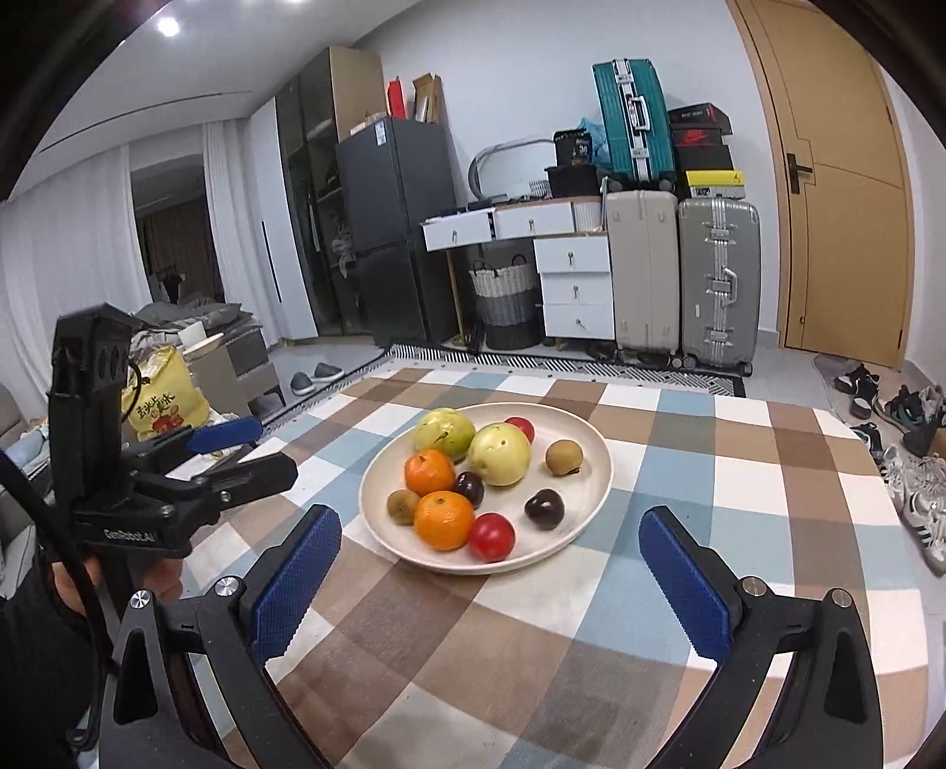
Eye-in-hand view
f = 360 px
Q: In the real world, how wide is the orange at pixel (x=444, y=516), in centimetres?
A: 4.4 centimetres
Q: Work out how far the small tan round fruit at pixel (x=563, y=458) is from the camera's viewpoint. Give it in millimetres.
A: 324 millimetres
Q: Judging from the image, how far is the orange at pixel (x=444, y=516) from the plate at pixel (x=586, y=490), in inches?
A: 5.1 inches
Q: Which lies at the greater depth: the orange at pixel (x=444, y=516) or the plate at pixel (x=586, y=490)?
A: the plate
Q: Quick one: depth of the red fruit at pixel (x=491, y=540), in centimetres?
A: 24.7 centimetres
